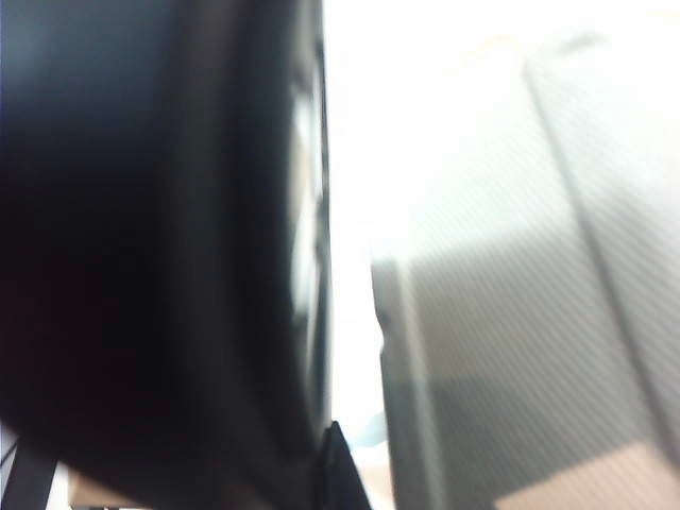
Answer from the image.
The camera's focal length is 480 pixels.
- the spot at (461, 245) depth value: 11.8 cm
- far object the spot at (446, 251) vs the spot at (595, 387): the spot at (446, 251)
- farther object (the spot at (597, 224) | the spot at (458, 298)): the spot at (458, 298)
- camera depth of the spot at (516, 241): 10.6 cm
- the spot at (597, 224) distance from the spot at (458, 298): 3.5 cm
